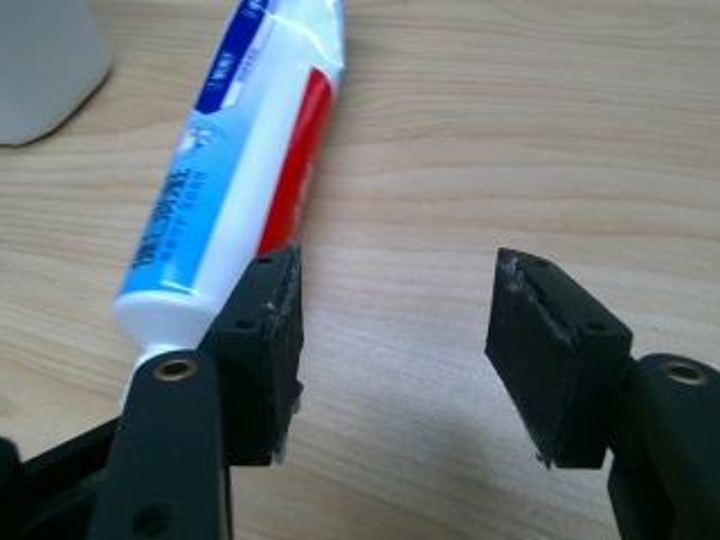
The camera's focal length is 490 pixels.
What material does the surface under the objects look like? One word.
Wood
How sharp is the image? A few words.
Slightly soft and blurry
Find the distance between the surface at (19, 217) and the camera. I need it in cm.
17.8
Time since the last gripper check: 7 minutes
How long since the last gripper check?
The last gripper check was 7 minutes ago.
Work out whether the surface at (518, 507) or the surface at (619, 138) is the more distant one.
surface at (619, 138)
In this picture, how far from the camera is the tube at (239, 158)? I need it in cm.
13.8
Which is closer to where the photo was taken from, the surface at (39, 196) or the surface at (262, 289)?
surface at (262, 289)
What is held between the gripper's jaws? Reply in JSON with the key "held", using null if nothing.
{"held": null}
